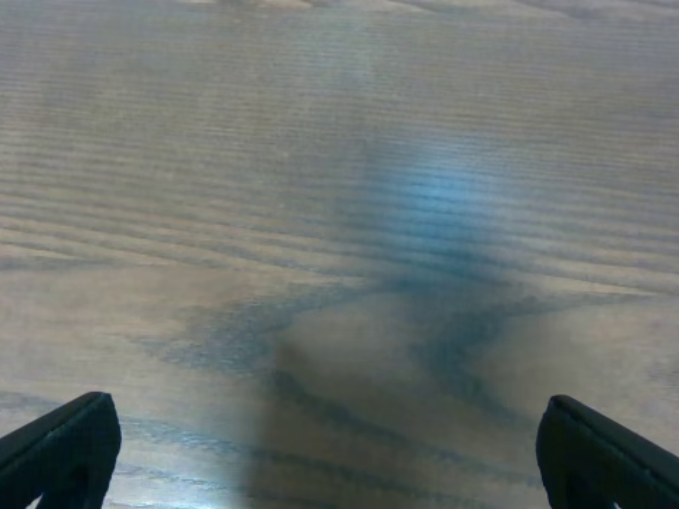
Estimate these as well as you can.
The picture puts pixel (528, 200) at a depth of 9in.
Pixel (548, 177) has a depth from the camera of 9in.
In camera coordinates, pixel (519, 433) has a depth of 7in.
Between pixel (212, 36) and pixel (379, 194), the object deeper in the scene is pixel (212, 36).
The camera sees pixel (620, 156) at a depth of 9in.
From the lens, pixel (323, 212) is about 9in away.
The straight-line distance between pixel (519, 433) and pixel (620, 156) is 6in.
